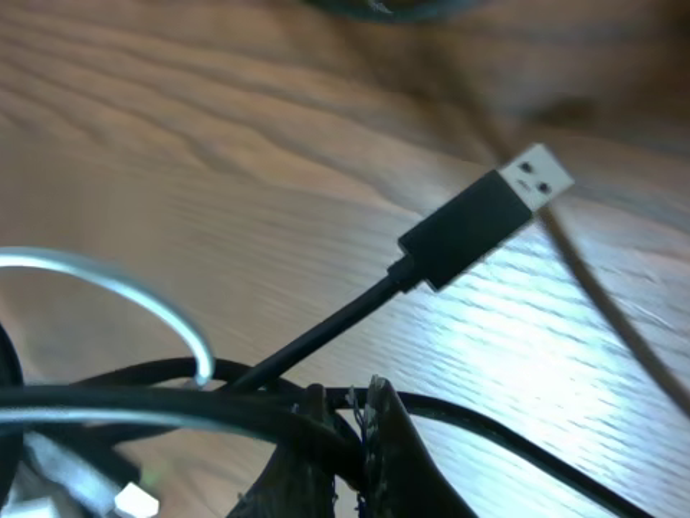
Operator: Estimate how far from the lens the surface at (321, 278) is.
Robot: Close to 18.1 centimeters.
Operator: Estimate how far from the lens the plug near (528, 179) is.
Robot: Close to 12.2 centimeters.
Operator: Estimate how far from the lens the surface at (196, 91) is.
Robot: Close to 18.3 centimeters.
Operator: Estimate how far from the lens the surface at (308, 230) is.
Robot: Close to 17.7 centimeters.
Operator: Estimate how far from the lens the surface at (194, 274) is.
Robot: Close to 22.9 centimeters.
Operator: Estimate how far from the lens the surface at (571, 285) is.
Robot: Close to 12.9 centimeters.
